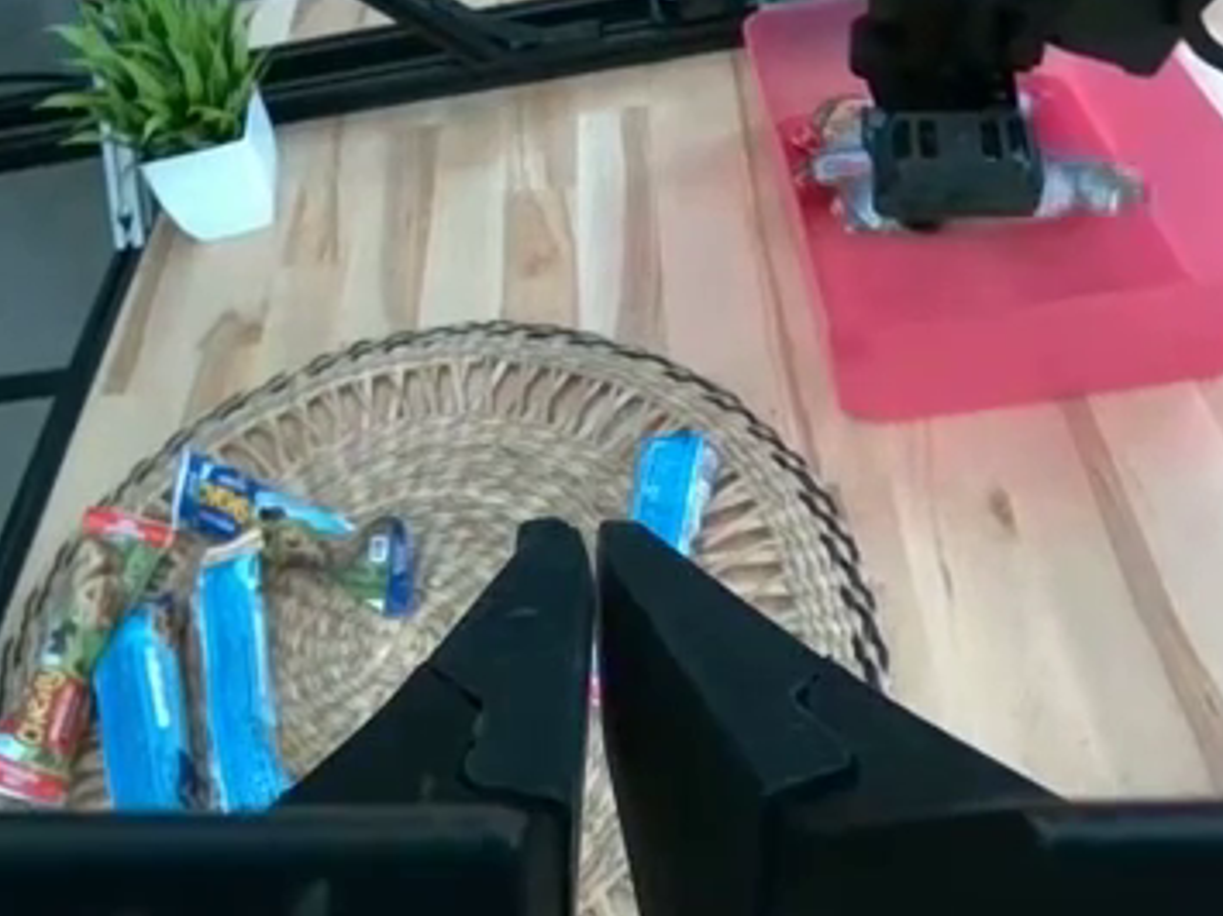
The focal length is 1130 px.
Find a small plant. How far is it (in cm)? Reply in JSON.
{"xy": [170, 63], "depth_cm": 59.9}
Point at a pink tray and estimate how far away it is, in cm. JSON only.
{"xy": [1104, 321], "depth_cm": 44.2}
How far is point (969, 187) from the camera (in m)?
0.382
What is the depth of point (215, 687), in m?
0.443
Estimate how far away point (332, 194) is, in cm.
69.2
